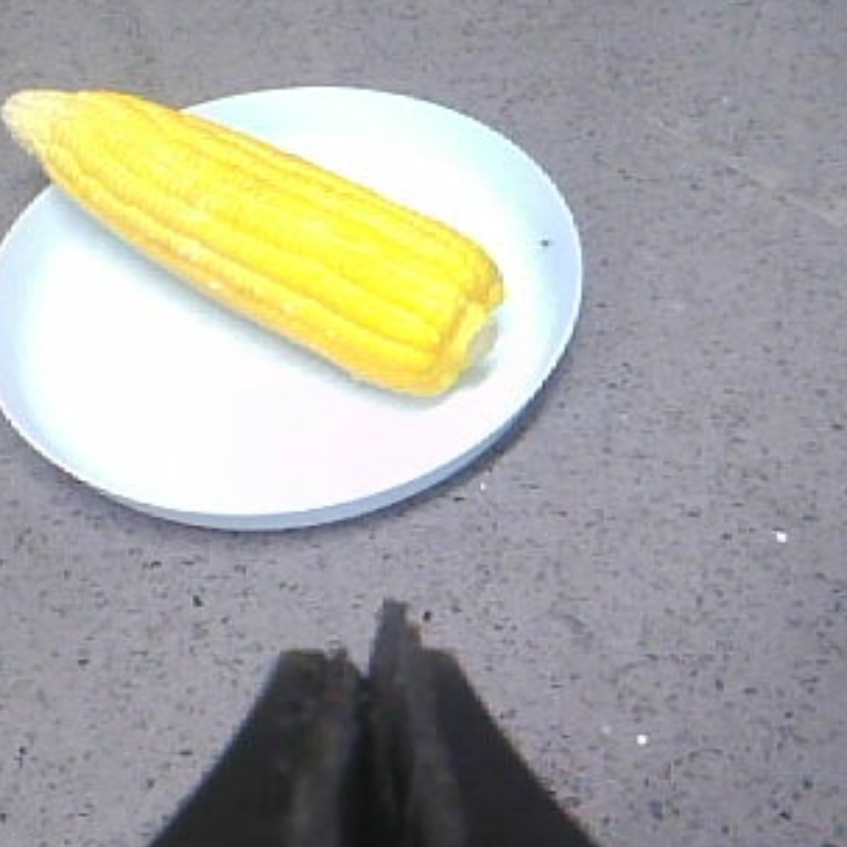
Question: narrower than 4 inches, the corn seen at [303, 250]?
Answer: yes

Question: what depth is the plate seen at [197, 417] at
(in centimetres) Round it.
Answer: approx. 40 centimetres

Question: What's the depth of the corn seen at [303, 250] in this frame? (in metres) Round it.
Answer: approx. 0.38 metres

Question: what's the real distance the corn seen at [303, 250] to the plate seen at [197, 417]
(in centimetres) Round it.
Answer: approx. 6 centimetres

